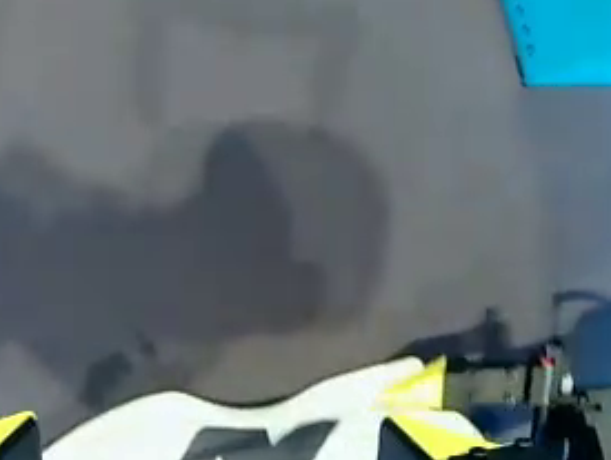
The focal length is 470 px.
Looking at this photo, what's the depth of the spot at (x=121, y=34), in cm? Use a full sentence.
From the viewpoint of this photo, the spot at (x=121, y=34) is 24.5 centimetres away.
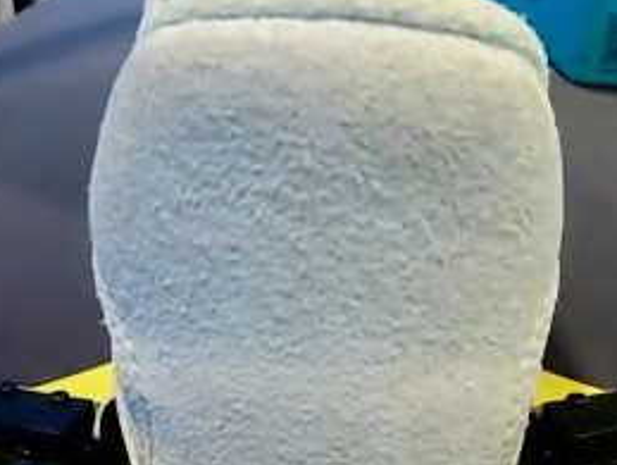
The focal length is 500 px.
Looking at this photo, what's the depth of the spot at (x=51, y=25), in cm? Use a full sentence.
From the viewpoint of this photo, the spot at (x=51, y=25) is 53.2 centimetres away.
